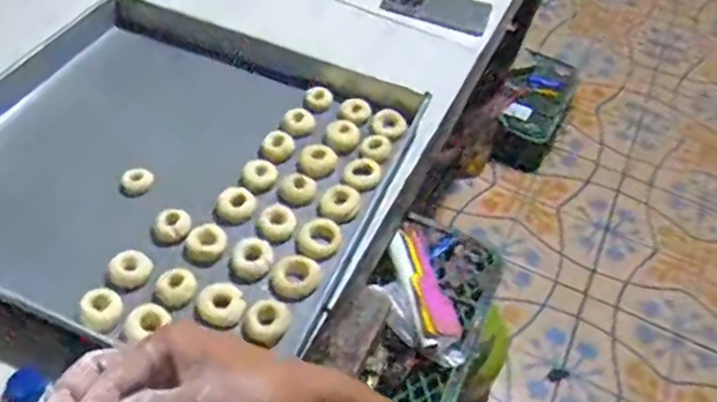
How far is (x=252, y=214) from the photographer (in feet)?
2.368

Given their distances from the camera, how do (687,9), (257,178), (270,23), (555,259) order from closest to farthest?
(257,178) < (270,23) < (555,259) < (687,9)

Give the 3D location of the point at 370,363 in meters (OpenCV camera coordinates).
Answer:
(0.015, 0.202, 0.826)

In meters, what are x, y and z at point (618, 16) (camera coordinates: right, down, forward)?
(1.014, -0.721, 2.594)

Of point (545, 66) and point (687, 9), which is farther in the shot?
point (687, 9)

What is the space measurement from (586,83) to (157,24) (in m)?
1.633

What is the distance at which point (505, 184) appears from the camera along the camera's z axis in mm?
1969

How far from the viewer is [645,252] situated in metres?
1.939

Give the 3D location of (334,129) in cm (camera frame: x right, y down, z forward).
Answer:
(-2.9, -8.6, 80.7)

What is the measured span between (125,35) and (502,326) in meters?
1.167

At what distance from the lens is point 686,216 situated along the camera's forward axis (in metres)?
2.102

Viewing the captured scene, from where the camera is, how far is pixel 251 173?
0.754 metres

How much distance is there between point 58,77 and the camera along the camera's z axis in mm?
888

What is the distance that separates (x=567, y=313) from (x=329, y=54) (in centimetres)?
105.9

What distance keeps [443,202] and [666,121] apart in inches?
37.57

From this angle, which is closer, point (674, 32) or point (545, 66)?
point (545, 66)

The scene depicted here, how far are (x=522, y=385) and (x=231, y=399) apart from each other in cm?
139.2

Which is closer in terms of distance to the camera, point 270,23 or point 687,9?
point 270,23

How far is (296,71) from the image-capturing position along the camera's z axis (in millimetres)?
867

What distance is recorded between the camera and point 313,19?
1.061m

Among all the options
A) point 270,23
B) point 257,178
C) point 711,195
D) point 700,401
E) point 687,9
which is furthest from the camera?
point 687,9

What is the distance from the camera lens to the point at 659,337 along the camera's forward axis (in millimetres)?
1758

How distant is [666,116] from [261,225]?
198.9cm
